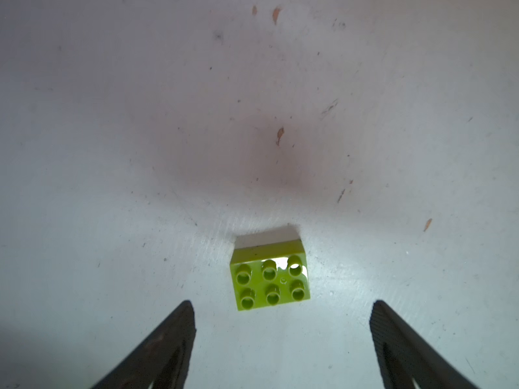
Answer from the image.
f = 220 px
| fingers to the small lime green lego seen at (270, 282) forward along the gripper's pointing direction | 38 millimeters |
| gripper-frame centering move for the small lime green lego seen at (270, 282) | 7 millimeters left and 23 millimeters down |
